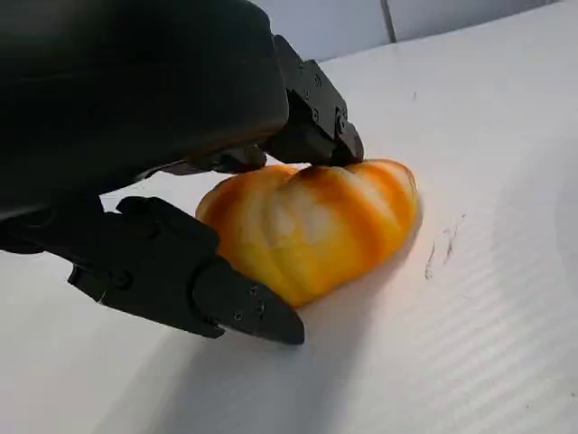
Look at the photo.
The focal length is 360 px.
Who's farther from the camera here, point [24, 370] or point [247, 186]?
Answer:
point [24, 370]
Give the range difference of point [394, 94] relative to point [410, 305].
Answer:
164 millimeters
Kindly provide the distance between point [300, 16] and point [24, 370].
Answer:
437 millimeters
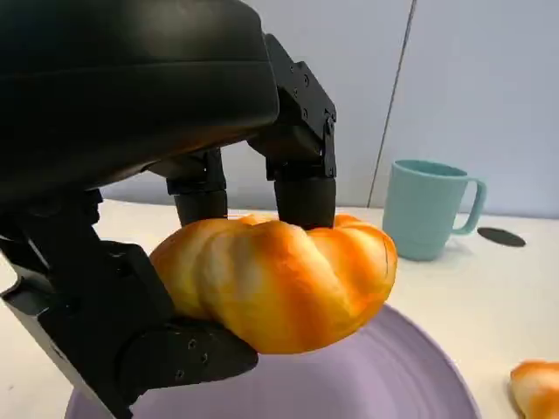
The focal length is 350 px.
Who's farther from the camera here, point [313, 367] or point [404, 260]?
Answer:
point [404, 260]
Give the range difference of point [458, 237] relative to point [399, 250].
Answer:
71 millimeters
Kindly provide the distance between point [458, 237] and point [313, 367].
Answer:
322 millimeters
